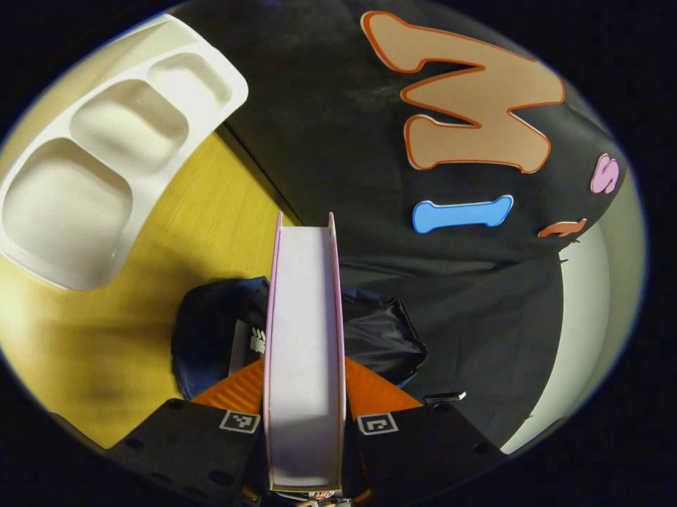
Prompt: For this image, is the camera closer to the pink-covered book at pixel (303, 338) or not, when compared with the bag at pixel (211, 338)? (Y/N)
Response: Y.

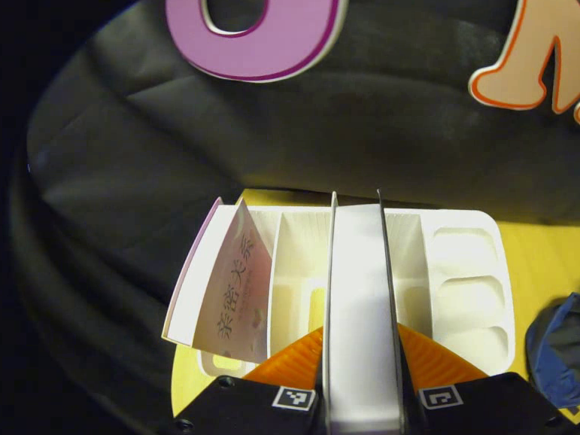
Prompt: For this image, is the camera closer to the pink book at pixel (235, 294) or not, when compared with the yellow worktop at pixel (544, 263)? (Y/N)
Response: Y.

